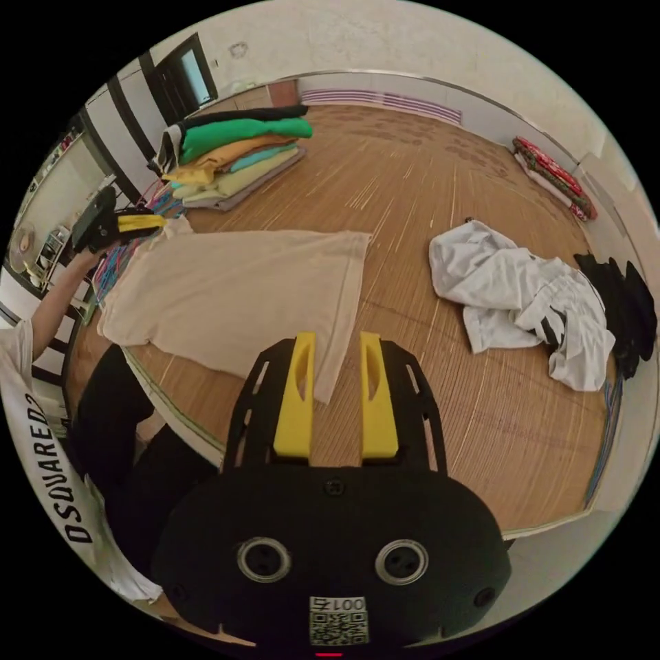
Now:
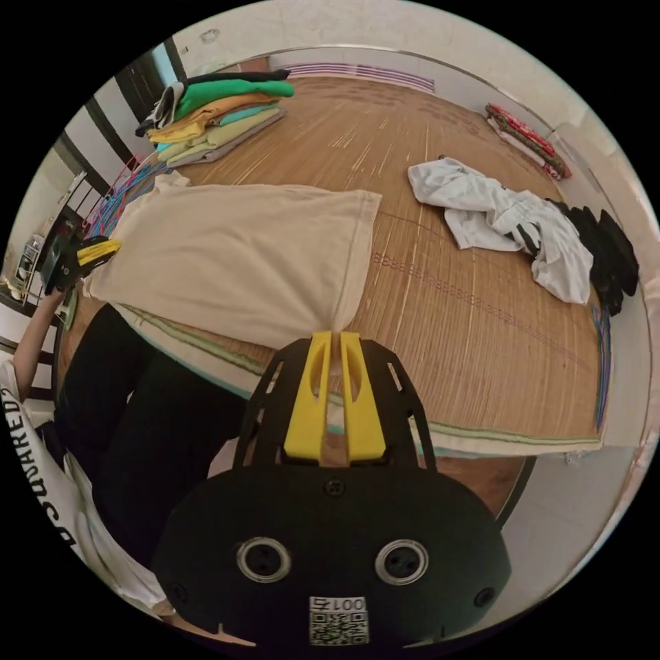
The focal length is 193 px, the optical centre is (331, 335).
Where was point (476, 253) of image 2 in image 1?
[489, 355]
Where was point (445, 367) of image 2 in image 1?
hidden
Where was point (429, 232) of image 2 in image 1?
[441, 334]
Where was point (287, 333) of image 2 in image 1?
hidden
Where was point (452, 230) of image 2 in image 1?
[467, 331]
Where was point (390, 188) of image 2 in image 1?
[406, 270]
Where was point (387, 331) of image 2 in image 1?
hidden
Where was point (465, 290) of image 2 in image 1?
[467, 404]
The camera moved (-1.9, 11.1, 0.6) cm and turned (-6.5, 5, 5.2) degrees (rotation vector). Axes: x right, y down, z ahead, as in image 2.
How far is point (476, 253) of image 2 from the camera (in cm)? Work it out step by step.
Match in image 1: (489, 355)
Lens distortion: too large to triangulate
Depth by eye: about 23.6 cm
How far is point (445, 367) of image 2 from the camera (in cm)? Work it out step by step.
Match in image 1: hidden, so can't triangulate
Depth by eye: about 20.3 cm
